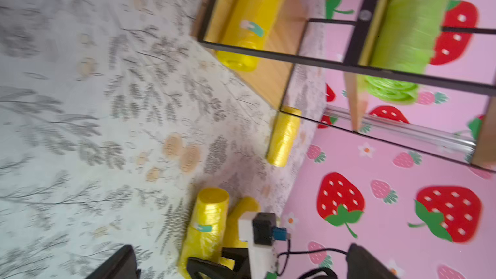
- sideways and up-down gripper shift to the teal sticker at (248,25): Right: 0.002 metres; up: 0.074 metres
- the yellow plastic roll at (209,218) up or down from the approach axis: Down
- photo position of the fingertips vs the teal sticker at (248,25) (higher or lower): Lower
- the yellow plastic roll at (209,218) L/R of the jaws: Left
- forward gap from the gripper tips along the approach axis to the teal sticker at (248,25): 0.207 metres
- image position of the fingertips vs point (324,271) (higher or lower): Higher
